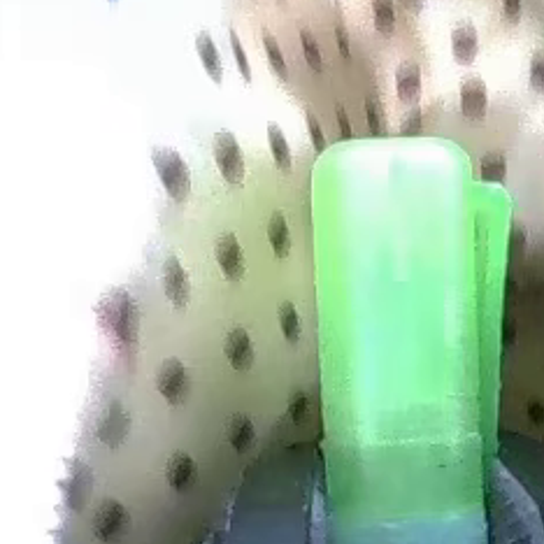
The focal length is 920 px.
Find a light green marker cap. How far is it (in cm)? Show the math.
Location: (394, 201)
Opposite edges: (393, 140), (402, 517)
Span in pixels = sqrt((402 - 393)^2 + (517 - 140)^2) = 377 px
True span ≈ 3.5 cm
Depth = focal length * true span / span in pixels = 920 * 3.5 / 377 = 8.5 cm
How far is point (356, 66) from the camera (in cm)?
9.1
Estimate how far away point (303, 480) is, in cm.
8.1
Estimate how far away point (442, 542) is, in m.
0.083
